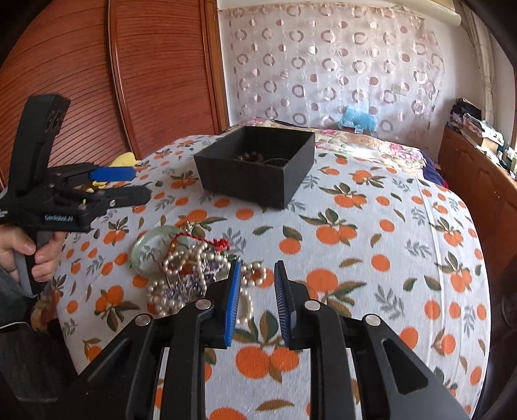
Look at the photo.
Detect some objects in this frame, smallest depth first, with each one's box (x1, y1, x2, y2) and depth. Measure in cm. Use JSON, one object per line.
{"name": "pearl necklace", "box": [147, 238, 267, 324], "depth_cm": 16.1}
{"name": "red string bracelet", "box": [171, 232, 230, 252], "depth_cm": 19.3}
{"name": "black box", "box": [194, 126, 315, 209], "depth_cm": 30.3}
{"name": "blue plastic bag", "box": [338, 107, 376, 133], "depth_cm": 165.3}

